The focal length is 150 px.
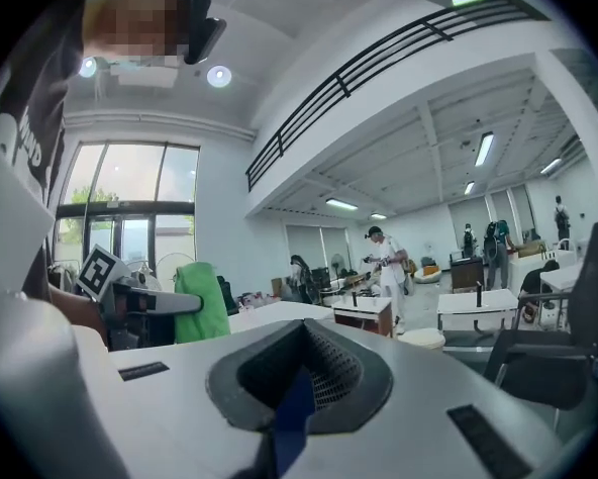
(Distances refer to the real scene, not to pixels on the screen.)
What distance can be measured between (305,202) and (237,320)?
3.707 meters

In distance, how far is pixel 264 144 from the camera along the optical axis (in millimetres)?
3560

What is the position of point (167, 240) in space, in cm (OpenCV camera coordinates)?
(-302.2, -0.9, 290.0)

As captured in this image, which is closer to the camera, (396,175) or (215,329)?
(215,329)

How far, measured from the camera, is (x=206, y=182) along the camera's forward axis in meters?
3.390

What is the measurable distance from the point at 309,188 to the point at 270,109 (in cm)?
235.3

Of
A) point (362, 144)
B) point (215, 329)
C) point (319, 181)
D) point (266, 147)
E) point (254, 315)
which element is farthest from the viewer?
point (266, 147)

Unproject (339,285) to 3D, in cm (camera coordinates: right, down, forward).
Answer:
(151.0, 170.0, 539.4)

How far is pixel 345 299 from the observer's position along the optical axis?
1703 mm

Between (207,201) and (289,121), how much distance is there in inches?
100.43

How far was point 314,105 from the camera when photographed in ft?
6.879

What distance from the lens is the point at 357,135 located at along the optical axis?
153.7cm

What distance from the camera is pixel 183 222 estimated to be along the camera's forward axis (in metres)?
3.176

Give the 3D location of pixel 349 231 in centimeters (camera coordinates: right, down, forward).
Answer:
(220.3, -34.2, 654.1)

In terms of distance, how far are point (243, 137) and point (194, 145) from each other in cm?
142.2

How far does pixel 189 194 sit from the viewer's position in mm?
3280

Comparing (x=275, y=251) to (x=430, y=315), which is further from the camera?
(x=275, y=251)

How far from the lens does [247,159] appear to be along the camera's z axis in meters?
4.176

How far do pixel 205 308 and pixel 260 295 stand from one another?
3458 millimetres

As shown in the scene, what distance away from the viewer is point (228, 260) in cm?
343.0

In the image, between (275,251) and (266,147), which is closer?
(266,147)

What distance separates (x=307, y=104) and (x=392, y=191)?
3.136 m

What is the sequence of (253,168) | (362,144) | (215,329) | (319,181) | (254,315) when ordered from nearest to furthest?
(215,329) → (254,315) → (362,144) → (319,181) → (253,168)
